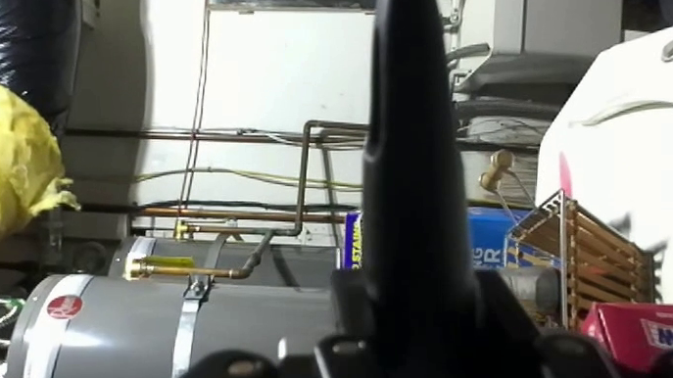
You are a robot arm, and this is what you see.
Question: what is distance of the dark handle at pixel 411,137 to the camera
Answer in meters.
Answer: 0.143 meters

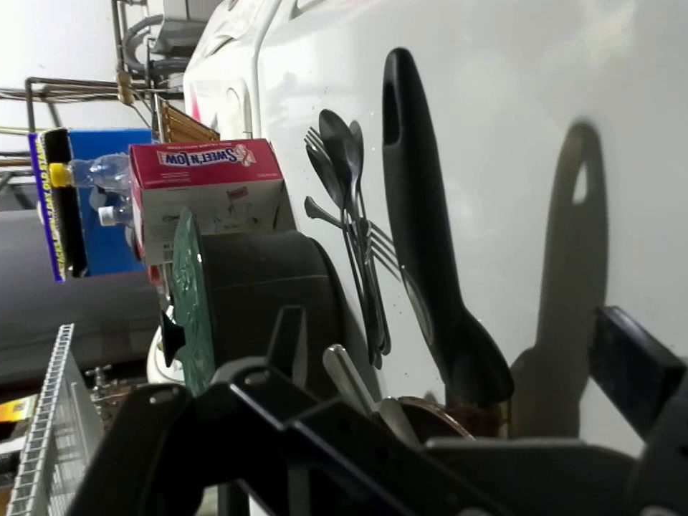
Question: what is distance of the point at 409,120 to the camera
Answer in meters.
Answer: 0.205 meters

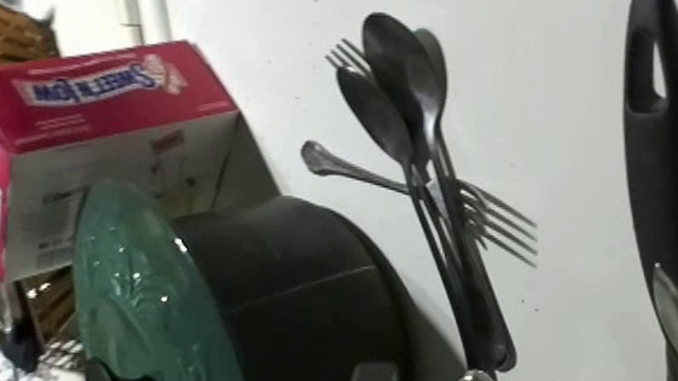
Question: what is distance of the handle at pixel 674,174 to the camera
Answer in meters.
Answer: 0.266 meters

